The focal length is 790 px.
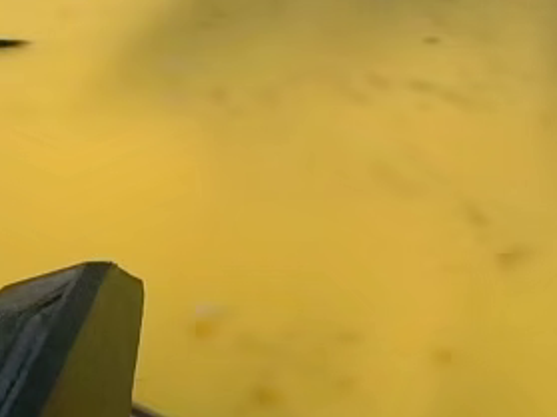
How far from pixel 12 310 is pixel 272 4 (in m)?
0.26

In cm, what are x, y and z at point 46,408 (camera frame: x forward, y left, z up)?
(6.8, 2.0, -1.7)

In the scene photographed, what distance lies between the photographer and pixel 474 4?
0.34 m

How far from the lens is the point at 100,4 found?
1.026 feet

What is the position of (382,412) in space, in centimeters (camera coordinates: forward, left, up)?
(19.1, -2.5, -5.0)

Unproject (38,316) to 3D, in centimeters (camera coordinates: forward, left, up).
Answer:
(7.8, 2.3, -1.1)

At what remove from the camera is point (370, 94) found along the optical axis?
0.943 feet

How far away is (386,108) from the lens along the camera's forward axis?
282mm

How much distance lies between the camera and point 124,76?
0.28m

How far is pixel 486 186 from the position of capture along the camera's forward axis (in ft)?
0.84

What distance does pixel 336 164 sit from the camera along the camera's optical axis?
0.842 ft

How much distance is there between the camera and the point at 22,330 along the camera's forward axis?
76 mm

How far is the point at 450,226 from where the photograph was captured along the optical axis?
241mm
